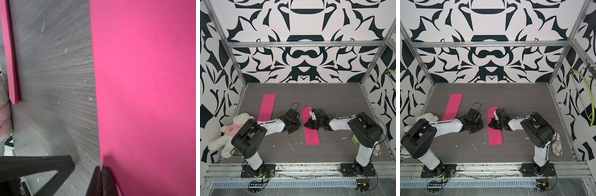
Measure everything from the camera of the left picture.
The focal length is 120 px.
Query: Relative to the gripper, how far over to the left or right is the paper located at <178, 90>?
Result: 3.2 centimeters to the right
